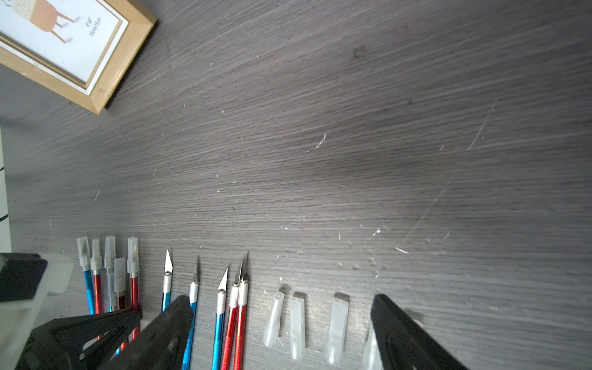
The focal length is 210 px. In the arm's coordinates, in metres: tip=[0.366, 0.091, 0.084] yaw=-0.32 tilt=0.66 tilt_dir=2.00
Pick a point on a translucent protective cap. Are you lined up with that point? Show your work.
Translucent protective cap: at (272, 328)
Going straight down, the gripper lands at: (331, 257)
Error right in the image ≈ -0.049 m
Error up in the image ≈ -0.063 m
Image right, in the arm's axes = (cos(yaw), sin(yaw)) = (cos(-0.32), sin(-0.32)) = (0.949, -0.315)
Image up, in the arm's axes = (-sin(yaw), cos(yaw)) = (0.315, 0.949)
Move = error right × image right + error up × image up = -0.049 × (0.949, -0.315) + (-0.063) × (0.315, 0.949) = (-0.066, -0.044) m
Target = tip + move = (0.366, 0.091) + (-0.066, -0.044) = (0.300, 0.047) m
Distance to move = √((-0.066)² + (-0.044)²) = 0.079 m
Lined up (within 0.02 m)? 0.079 ≥ 0.02, so no
